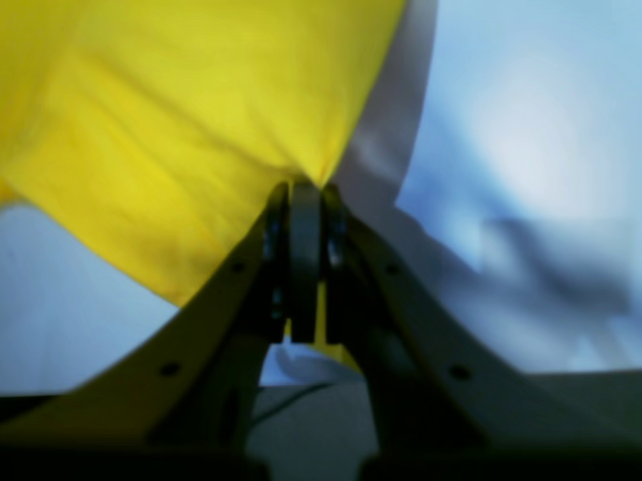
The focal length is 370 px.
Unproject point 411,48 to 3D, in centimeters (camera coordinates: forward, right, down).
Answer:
(12.2, 3.0, -6.4)

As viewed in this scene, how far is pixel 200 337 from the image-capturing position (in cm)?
6.4

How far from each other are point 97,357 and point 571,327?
0.829ft

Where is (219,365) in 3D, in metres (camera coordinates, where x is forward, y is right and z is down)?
(0.062, -0.017, 0.021)

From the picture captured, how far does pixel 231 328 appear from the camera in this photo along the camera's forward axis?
0.222 ft

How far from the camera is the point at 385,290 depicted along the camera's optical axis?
7.5 cm

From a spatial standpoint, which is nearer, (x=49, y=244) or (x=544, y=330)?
(x=544, y=330)

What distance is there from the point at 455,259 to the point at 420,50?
74mm

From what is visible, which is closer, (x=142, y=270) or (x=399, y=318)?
(x=399, y=318)

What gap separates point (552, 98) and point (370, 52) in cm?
5.8

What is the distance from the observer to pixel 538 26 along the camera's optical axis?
0.358 feet

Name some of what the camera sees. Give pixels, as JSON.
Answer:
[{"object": "fabric", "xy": [152, 121]}]

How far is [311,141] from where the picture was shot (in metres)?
0.129

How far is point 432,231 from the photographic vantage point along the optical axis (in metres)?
0.138

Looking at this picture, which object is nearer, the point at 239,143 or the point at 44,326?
the point at 239,143

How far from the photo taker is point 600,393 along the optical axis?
13.5cm

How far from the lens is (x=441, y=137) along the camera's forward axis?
0.128 meters
